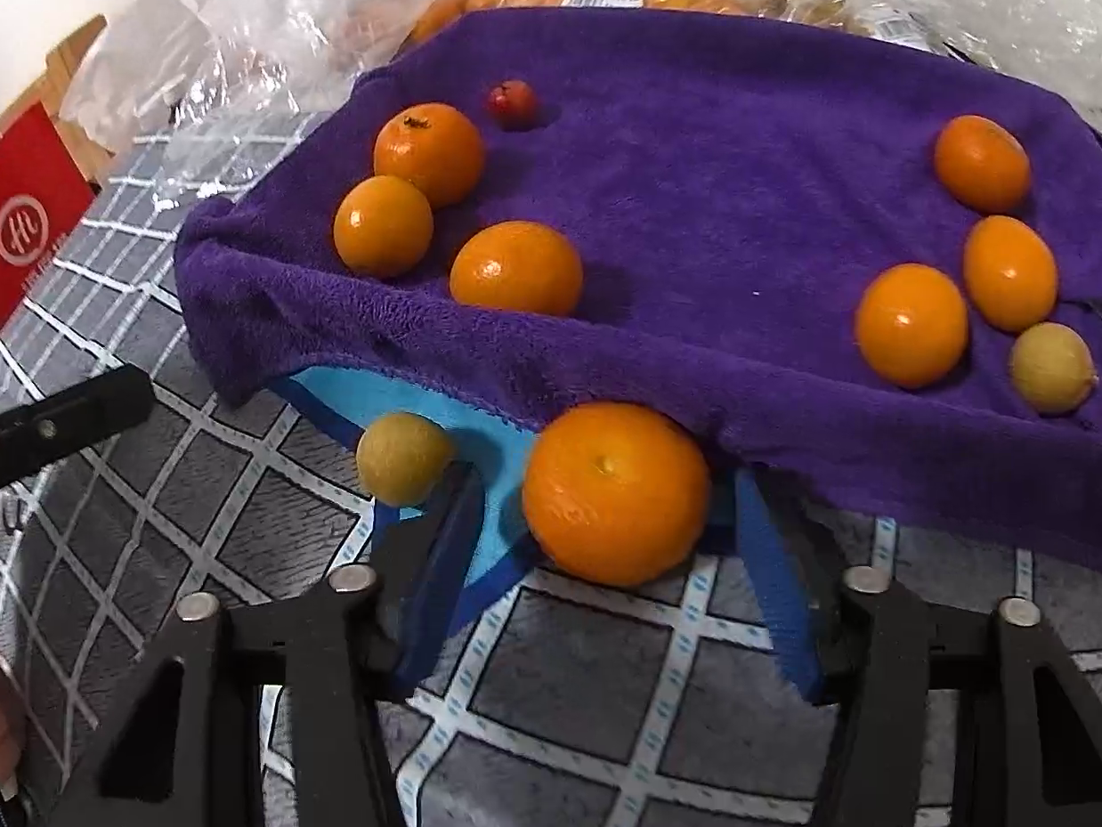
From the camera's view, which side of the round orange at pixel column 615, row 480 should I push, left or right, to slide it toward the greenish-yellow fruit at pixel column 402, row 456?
right
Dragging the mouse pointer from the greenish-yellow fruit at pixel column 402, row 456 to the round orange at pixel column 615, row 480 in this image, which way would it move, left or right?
right
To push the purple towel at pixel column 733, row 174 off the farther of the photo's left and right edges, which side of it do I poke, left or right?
right
